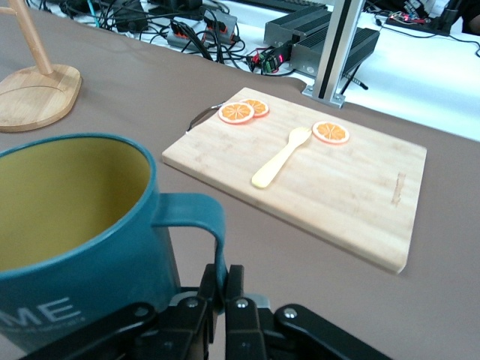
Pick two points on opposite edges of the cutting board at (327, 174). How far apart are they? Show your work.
True span ≈ 32.1 cm
Opposite edges: (206, 120), (415, 213)
Span in pixels = √((415 - 206)² + (213 - 120)²) = 229 px
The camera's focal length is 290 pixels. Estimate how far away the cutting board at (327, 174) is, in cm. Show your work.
Distance from the camera = focal length × true span / span in pixels = 290 × 32.1 / 229 = 40.7 cm
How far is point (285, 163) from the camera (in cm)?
40.5
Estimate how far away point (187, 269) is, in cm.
30.3
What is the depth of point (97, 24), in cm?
78.9
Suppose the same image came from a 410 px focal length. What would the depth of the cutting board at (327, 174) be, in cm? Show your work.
Distance from the camera = focal length × true span / span in pixels = 410 × 32.1 / 229 = 57.5 cm
